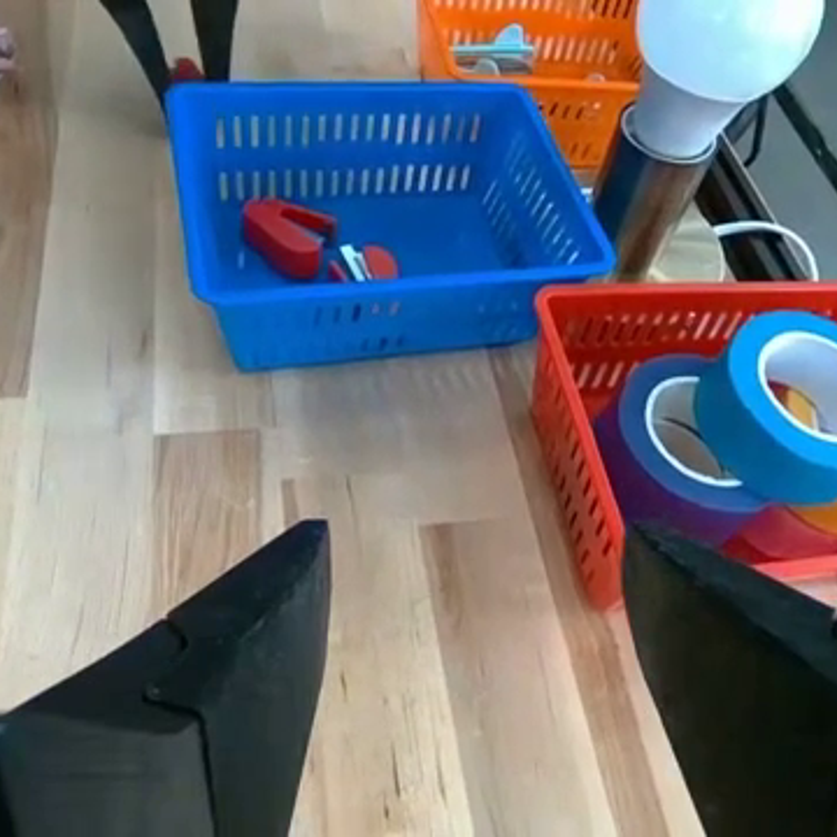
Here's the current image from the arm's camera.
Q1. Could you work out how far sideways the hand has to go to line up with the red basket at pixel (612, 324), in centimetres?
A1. Right 6.3 cm

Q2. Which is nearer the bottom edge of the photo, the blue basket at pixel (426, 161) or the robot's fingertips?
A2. The robot's fingertips

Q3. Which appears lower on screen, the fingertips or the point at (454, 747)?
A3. The point at (454, 747)

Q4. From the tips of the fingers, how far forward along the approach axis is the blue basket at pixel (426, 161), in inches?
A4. 10.5 in

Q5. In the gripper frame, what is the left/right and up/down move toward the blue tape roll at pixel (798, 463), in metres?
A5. Right 0.102 m; down 0.035 m

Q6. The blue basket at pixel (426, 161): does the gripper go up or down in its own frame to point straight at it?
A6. Up

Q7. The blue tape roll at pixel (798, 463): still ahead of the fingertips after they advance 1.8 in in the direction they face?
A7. Yes

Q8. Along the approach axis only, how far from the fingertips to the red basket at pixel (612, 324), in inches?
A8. 7.2 in

